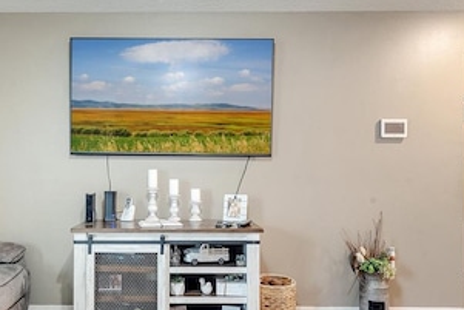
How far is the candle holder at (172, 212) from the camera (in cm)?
326.8
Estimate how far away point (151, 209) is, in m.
3.294
